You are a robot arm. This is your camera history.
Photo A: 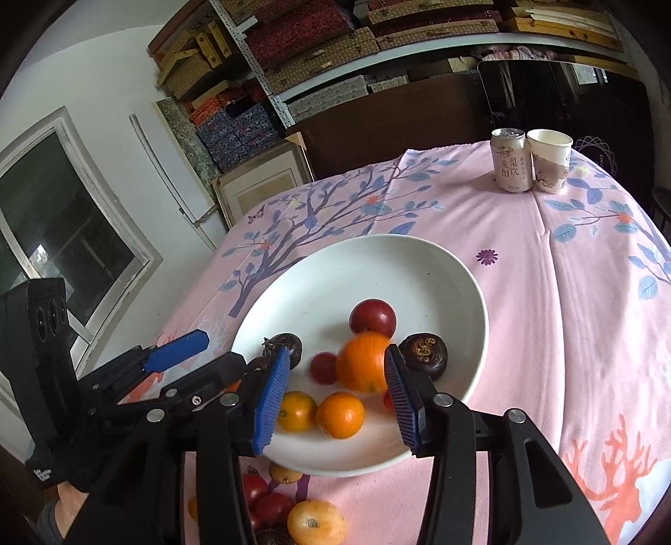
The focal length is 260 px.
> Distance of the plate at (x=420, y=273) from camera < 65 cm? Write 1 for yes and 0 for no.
1
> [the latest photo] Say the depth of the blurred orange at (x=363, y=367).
Roughly 17.7 cm
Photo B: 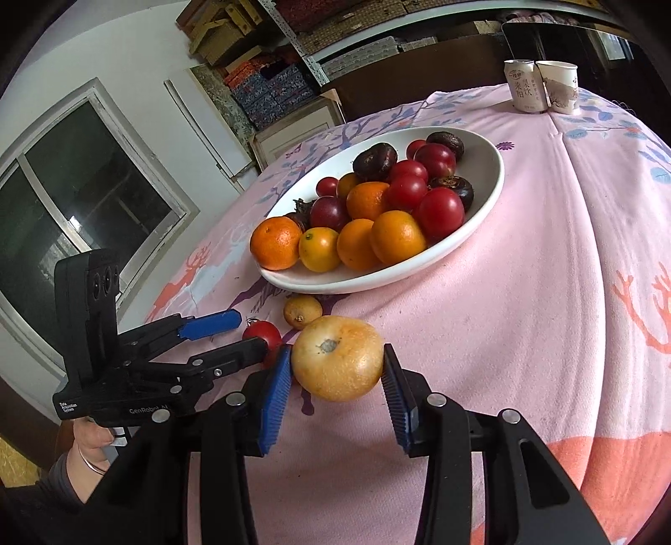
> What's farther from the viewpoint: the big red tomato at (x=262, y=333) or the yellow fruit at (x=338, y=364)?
The big red tomato
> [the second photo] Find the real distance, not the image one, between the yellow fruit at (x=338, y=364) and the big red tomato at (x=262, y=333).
Roughly 9.0 cm
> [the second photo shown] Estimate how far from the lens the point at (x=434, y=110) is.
Roughly 39.9 cm
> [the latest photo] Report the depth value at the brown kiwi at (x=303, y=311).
Roughly 18.3 cm
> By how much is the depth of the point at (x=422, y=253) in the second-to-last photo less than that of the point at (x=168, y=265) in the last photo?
85.0 cm
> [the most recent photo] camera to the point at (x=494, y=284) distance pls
Roughly 14.1 cm
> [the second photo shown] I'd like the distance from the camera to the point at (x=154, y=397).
Roughly 10.2 cm
